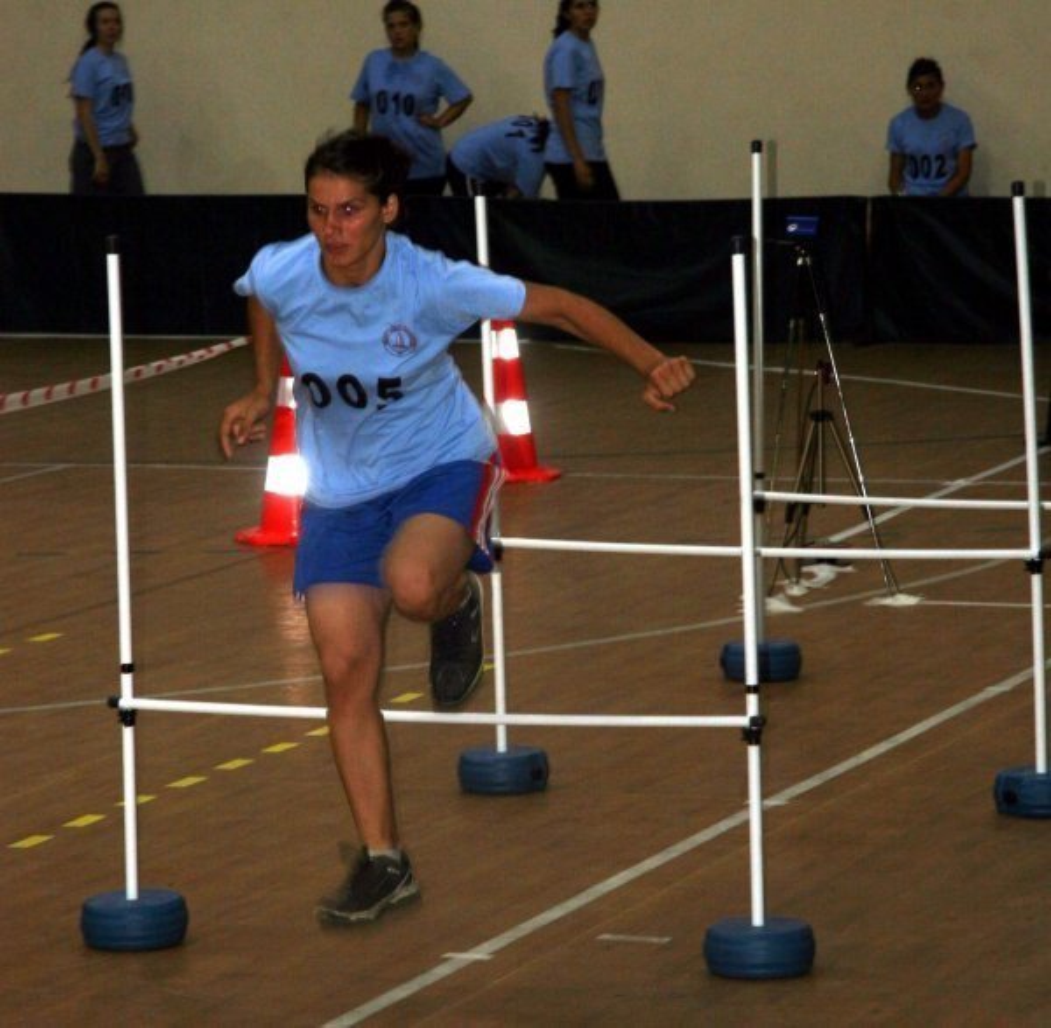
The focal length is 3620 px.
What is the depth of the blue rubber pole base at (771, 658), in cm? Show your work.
Opposite edges: (719, 660), (802, 660)
True size ≈ 30.1 cm
Size in pixels = 802 − 719 = 83 px
Distance from the camera = focal length × true size ÷ size in pixels = 3620 × 30.1 ÷ 83 = 1312.8 cm
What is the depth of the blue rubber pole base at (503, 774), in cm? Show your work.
Opposite edges: (457, 771), (549, 769)
True size ≈ 28.3 cm
Size in pixels = √((549 − 457)² + (771 − 769)²) = 92 px
Distance from the camera = focal length × true size ÷ size in pixels = 3620 × 28.3 ÷ 92 = 1113.5 cm
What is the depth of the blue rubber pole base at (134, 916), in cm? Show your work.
Opposite edges: (80, 920), (188, 920)
True size ≈ 26.6 cm
Size in pixels = 188 − 80 = 108 px
Distance from the camera = focal length × true size ÷ size in pixels = 3620 × 26.6 ÷ 108 = 891.6 cm
